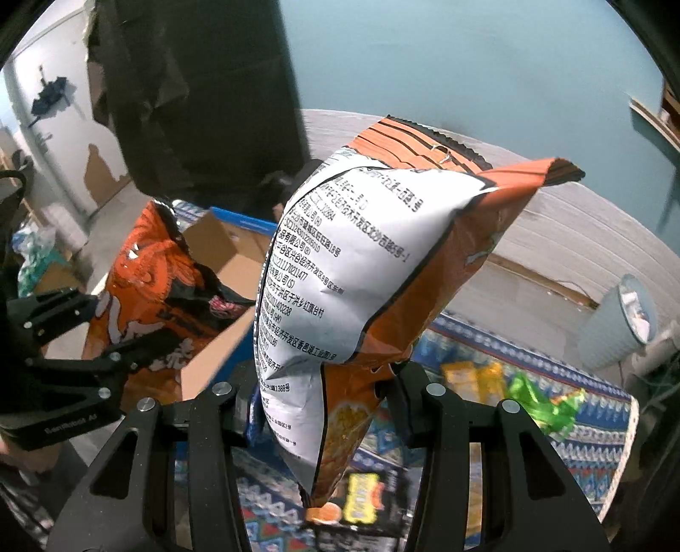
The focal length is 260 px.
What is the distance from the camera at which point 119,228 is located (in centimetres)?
133.5

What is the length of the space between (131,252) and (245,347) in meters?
0.155

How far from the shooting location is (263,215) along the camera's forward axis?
3.040 feet

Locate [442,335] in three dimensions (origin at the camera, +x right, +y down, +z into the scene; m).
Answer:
(0.148, 0.080, 0.317)

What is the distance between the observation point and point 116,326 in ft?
0.378

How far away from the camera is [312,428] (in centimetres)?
7.5

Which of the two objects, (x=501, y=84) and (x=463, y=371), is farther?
(x=501, y=84)

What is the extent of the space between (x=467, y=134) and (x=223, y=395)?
0.768 m

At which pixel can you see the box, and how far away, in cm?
(221, 263), 45.8 cm

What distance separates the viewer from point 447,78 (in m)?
0.473

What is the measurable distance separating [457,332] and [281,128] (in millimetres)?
813

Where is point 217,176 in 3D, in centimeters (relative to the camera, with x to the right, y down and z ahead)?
(-33.1, -29.1, 68.7)

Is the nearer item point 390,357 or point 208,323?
point 390,357

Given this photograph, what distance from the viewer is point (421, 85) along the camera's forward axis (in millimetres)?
532

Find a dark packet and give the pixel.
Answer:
(366, 501)

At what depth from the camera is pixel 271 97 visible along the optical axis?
0.679m

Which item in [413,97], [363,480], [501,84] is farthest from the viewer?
[413,97]

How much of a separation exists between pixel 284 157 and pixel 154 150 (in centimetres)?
45.9

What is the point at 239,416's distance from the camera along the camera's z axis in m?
0.068

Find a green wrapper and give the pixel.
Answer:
(540, 404)
